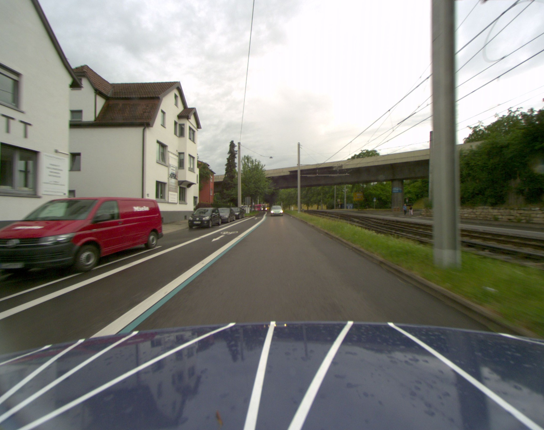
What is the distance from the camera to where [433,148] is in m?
4.53

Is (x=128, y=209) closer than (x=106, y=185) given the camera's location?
Yes

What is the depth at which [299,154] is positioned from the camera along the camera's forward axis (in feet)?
110

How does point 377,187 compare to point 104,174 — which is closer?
point 104,174

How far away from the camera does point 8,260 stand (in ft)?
15.8

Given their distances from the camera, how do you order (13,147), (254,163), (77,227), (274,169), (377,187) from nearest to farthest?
(77,227), (13,147), (254,163), (274,169), (377,187)

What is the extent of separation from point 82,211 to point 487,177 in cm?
3121

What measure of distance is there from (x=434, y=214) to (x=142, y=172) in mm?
17311

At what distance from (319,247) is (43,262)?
302 inches

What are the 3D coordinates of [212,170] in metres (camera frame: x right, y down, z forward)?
(-11.74, -8.66, 44.53)

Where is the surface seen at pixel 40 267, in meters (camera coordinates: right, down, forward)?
(-4.92, 1.10, 4.93)

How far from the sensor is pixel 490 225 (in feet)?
57.9

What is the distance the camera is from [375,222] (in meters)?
18.7

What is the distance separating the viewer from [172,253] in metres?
8.50

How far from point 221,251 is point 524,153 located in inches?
1015

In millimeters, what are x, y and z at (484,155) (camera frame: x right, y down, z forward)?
(20990, -5855, 22390)

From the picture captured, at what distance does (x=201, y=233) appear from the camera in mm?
14206

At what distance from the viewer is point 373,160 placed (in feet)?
136

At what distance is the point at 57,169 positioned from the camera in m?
9.99

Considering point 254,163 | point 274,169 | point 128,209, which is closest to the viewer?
point 128,209

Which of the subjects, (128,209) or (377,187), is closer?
(128,209)

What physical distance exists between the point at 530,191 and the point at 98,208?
96.3 ft

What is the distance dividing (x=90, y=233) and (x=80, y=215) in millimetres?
1826
